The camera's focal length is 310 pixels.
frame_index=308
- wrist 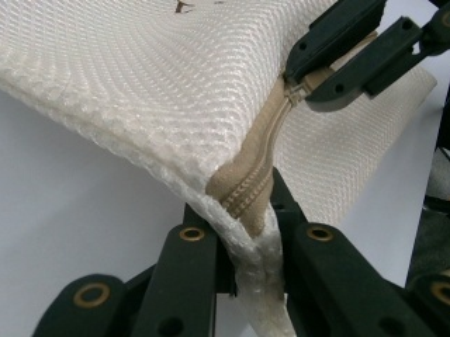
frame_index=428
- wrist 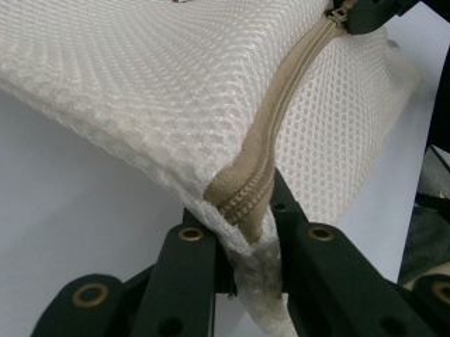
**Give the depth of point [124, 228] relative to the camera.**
About 11.0 cm from the camera.

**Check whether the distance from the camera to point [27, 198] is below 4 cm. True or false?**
False.

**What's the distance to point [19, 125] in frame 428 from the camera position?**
Roughly 11.0 cm.

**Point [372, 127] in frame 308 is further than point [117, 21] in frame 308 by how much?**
Point [372, 127] in frame 308 sits 5.5 cm further back.

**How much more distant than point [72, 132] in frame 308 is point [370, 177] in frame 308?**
by 6.3 cm

